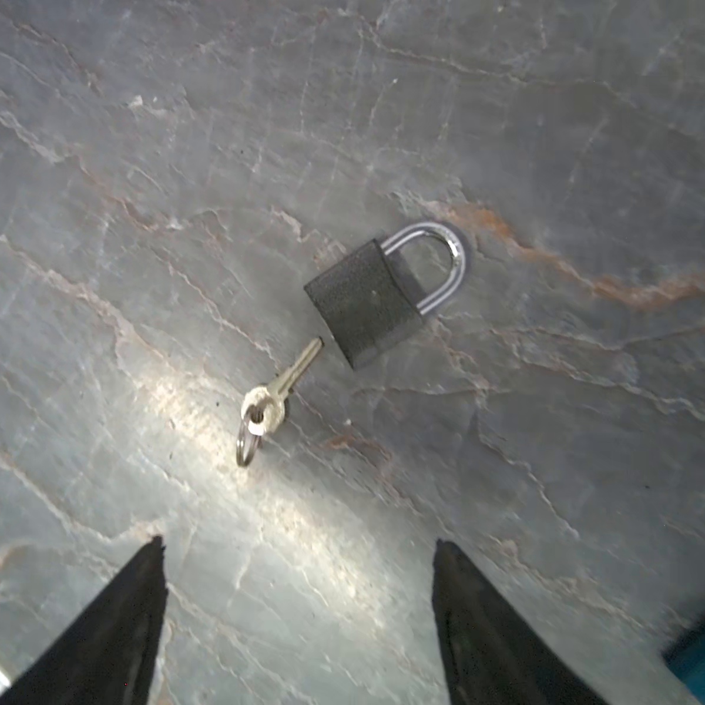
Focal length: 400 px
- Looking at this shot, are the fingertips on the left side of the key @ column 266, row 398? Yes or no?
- no
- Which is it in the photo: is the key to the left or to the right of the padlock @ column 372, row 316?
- left
